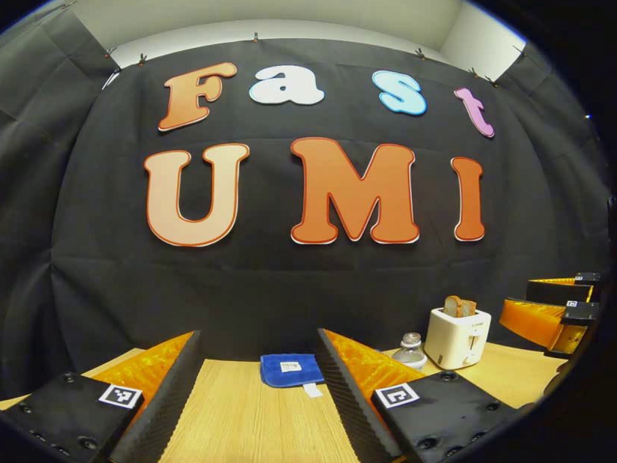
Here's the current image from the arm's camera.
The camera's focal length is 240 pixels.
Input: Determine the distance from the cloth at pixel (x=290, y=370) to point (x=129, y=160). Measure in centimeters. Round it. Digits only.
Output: 88
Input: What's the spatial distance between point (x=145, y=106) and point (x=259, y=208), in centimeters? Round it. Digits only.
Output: 62
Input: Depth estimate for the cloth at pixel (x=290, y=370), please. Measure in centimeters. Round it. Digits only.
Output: 55
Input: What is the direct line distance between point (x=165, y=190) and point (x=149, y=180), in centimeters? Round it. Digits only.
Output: 8
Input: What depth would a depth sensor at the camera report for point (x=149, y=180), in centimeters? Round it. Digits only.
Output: 59
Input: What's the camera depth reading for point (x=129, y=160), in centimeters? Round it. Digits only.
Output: 58
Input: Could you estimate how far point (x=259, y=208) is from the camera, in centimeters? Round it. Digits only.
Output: 64
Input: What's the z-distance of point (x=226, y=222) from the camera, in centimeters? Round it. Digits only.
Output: 63
